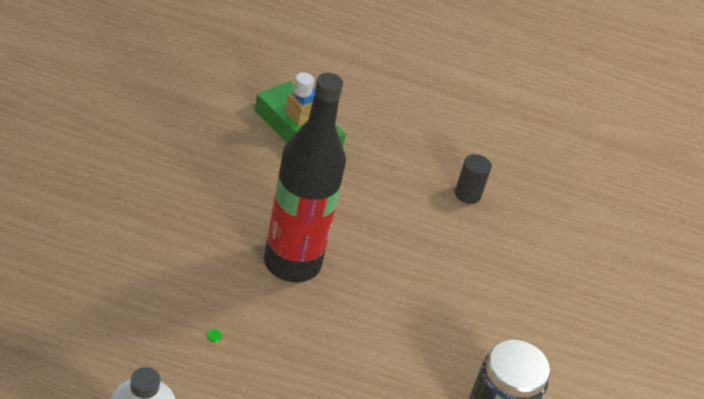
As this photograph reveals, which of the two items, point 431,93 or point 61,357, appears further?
point 431,93

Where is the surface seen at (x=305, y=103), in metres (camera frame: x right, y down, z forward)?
(-0.064, -0.132, 1.713)

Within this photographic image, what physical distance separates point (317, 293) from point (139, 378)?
0.359 meters

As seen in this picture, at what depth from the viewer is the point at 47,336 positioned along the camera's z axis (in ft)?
4.746

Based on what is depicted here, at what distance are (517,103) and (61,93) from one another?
0.683m

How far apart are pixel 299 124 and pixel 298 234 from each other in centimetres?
26.6

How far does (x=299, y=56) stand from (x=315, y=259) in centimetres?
45.0

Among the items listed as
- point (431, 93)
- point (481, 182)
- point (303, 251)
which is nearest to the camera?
point (303, 251)

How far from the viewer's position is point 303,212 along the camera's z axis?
1.481 m

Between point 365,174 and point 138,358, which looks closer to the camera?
point 138,358

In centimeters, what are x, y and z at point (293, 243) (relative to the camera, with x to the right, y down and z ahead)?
(-7.2, 5.4, 152.1)

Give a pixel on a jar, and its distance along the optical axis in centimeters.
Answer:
[512,372], 139.0 centimeters

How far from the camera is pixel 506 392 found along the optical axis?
1388mm

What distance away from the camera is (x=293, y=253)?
153.3 centimetres

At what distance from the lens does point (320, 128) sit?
1.416 metres

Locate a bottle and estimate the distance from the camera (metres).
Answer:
[307,189], 1.454 metres

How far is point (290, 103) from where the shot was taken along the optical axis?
172.6 centimetres

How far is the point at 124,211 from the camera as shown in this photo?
5.267 feet

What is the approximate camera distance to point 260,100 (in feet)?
5.787
